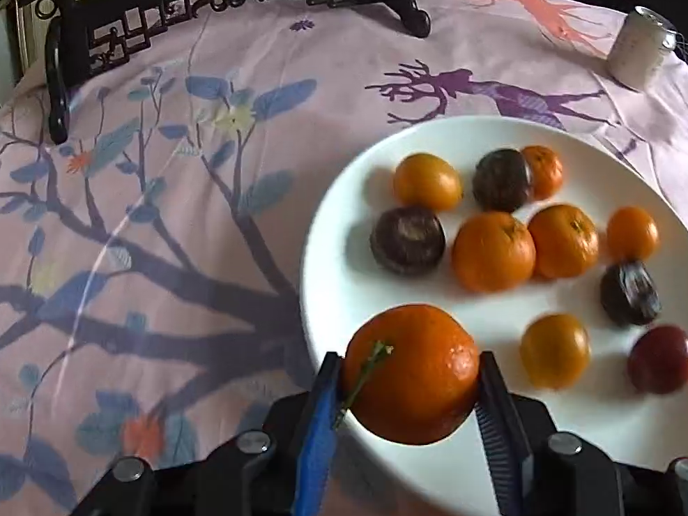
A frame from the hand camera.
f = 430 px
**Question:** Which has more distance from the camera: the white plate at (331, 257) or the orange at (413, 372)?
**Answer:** white plate

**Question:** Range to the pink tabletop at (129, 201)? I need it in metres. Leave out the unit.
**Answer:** 0.249

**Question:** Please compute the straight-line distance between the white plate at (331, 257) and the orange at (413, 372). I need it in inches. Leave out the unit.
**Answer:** 4.7

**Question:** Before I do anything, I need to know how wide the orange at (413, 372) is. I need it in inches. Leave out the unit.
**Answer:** 1.4

